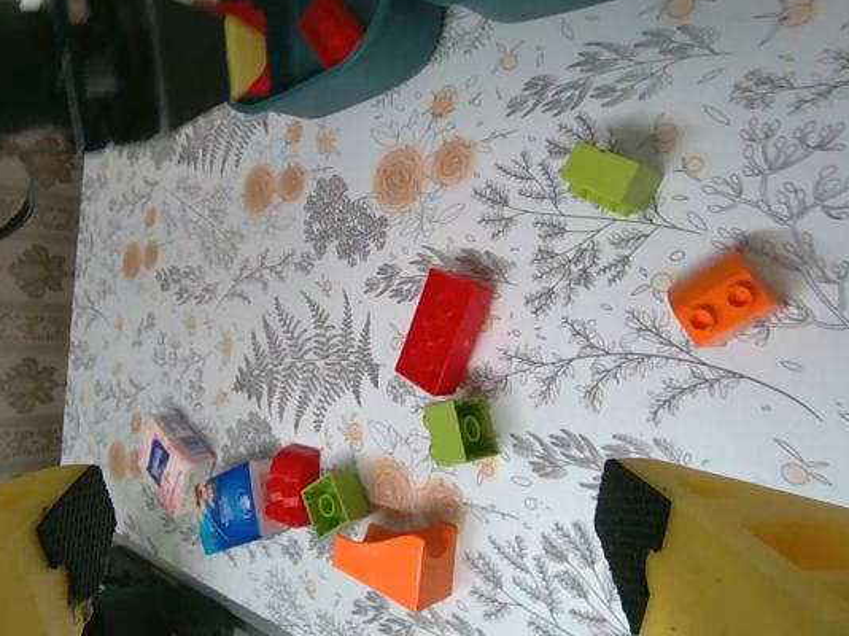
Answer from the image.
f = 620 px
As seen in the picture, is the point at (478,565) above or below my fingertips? Below
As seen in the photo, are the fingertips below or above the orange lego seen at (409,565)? Above
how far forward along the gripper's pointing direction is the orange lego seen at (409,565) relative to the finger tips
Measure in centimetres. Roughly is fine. 16
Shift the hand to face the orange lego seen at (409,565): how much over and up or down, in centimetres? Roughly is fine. right by 3 and down by 21
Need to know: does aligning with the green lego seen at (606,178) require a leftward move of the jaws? No
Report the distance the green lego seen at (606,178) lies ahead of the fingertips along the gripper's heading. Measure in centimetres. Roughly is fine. 19
